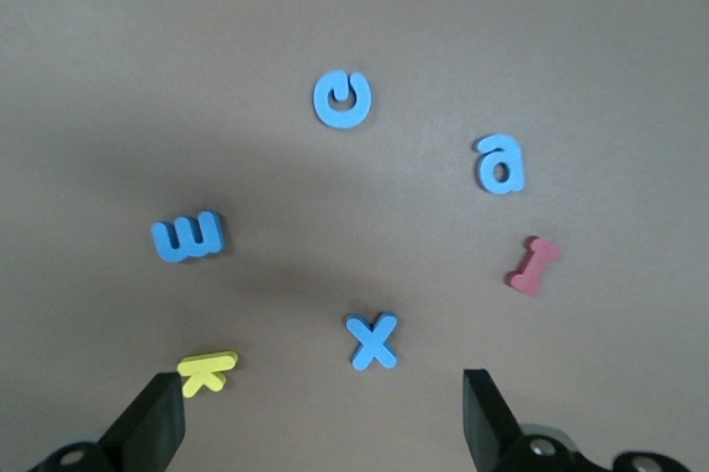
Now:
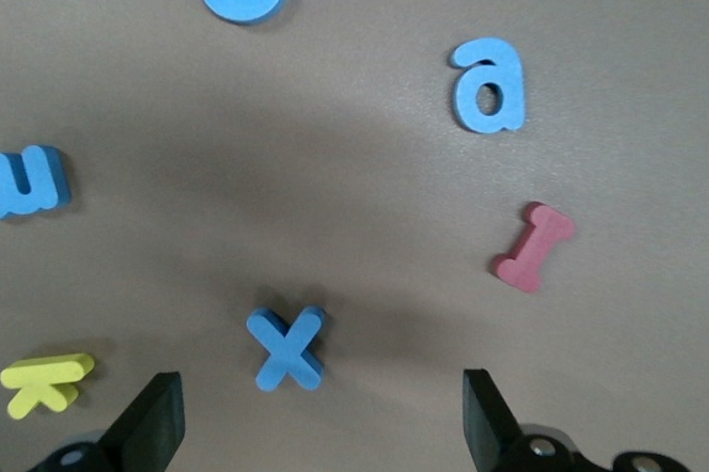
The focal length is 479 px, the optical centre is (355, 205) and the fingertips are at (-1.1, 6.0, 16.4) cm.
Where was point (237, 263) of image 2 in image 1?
[337, 284]
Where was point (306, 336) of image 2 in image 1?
[386, 331]
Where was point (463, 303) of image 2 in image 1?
[488, 305]
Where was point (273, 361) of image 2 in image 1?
[364, 349]
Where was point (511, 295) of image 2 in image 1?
[520, 298]
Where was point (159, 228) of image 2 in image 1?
[284, 263]
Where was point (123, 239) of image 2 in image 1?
[260, 271]
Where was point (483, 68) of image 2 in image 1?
[497, 153]
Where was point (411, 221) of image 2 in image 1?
[452, 251]
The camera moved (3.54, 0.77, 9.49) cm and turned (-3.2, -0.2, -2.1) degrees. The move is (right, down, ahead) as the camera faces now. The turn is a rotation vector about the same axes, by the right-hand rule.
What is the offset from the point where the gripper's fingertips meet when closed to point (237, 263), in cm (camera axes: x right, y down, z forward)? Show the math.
Same point in image 1: (337, 284)
Lens distortion: small
Corrected for the turn = (337, 284) rotated by (3.2, 0.2, 2.1) degrees = (336, 256)
Parallax in x = 336 - 237 = 99 px
Pixels from centre = 336 - 355 = -19 px
Depth = (focal length * move right - pixels from centre * move ahead) / parallax = (479 * 3.54 - (-19) * 9.49) / 99 = (1695.66 - (-180.31)) / 99 = 1875.97 / 99 = 18.9 cm
Right of the camera = (x - centre x) * depth / focal length = (237 - 355) * 18.9 / 479 = -4.7 cm
Down from the camera = (y - centre y) * depth / focal length = (263 - 205) * 18.9 / 479 = 2.3 cm
Offset = (right, down, depth) - fingertips = (-4.7, 2.3, 18.9) - (-1.1, 6.0, 16.4) = (-3.6, -3.7, 2.5) cm
Is that point where the fingertips would close? no
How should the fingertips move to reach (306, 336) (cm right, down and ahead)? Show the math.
Same point in image 1: (386, 331)
Lens distortion: small
Corrected for the turn = (386, 331) rotated by (3.2, 0.2, 2.1) degrees = (383, 304)
Parallax in x = 383 - 306 = 77 px
Pixels from centre = 383 - 355 = 28 px
Depth = (focal length * move right - pixels from centre * move ahead) / parallax = (479 * 3.54 - 28 * 9.49) / 77 = (1695.66 - 265.72) / 77 = 1429.94 / 77 = 18.6 cm
Right of the camera = (x - centre x) * depth / focal length = (306 - 355) * 18.6 / 479 = -1.9 cm
Down from the camera = (y - centre y) * depth / focal length = (336 - 205) * 18.6 / 479 = 5.1 cm
Offset = (right, down, depth) - fingertips = (-1.9, 5.1, 18.6) - (-1.1, 6.0, 16.4) = (-0.8, -0.9, 2.2) cm
Is that point where the fingertips would close? no
